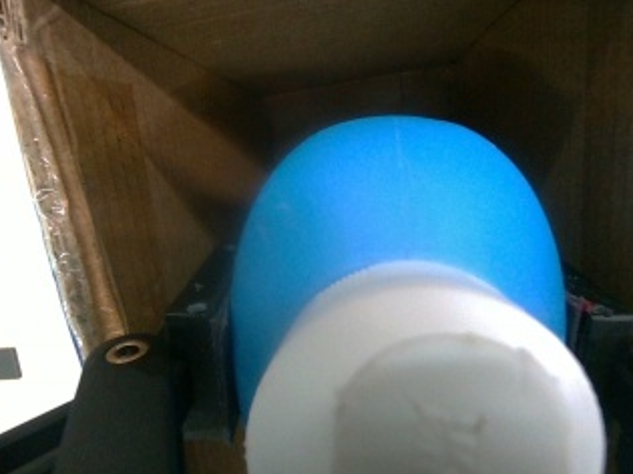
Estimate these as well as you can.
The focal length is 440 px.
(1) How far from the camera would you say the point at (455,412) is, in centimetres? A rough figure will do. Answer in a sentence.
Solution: The z-distance from the camera to the point at (455,412) is 5 cm.
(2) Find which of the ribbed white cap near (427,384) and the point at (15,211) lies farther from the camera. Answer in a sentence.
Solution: From the camera's viewpoint, the farther of the ribbed white cap near (427,384) and the point at (15,211) is the point at (15,211).
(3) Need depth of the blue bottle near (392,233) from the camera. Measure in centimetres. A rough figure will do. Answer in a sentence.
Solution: From the viewpoint of this photo, the blue bottle near (392,233) is 7 cm away.
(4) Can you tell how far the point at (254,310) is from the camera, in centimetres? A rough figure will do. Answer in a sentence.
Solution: In this image, the depth of the point at (254,310) is roughly 8 cm.
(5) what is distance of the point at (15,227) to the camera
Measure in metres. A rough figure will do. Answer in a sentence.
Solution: Measured from the camera, the point at (15,227) is 0.27 m away.
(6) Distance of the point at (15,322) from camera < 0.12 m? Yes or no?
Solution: no
